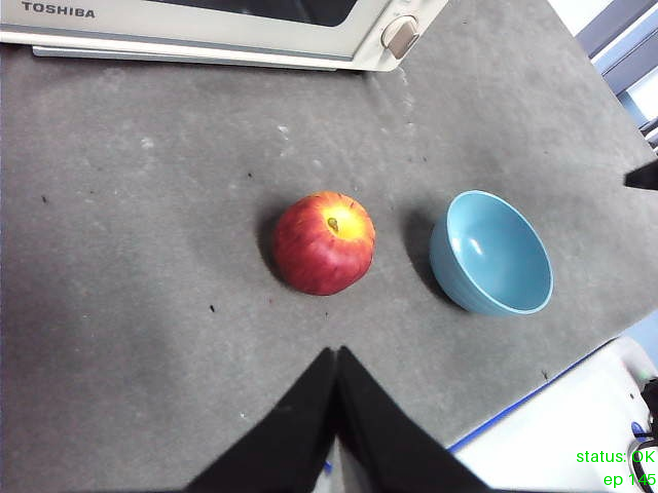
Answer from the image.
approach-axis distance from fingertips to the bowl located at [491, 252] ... 13.2 inches
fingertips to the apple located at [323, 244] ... 7.7 inches
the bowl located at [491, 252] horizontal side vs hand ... right
